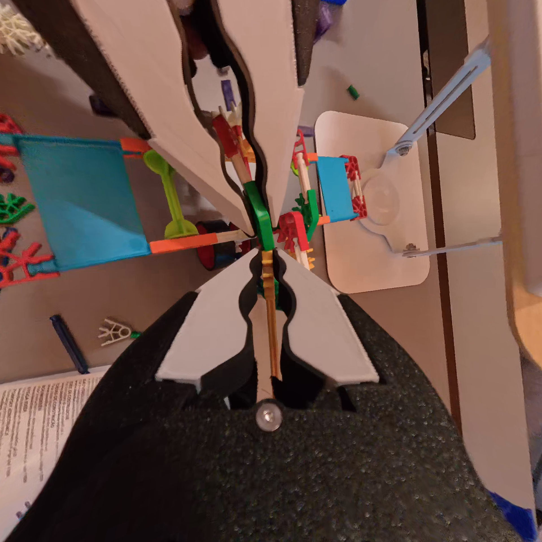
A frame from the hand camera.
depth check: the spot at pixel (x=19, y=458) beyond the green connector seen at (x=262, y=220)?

yes

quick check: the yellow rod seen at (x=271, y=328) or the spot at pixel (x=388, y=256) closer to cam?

yellow rod seen at (x=271, y=328)

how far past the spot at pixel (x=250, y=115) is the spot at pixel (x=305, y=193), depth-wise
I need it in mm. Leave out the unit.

61

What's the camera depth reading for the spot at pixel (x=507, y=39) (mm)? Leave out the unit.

139

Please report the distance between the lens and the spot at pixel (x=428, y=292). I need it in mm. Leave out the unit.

326

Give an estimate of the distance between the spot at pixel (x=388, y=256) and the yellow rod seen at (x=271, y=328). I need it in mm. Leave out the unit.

228

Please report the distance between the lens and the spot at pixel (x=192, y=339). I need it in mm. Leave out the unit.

74

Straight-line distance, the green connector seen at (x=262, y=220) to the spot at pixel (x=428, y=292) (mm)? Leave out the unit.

316

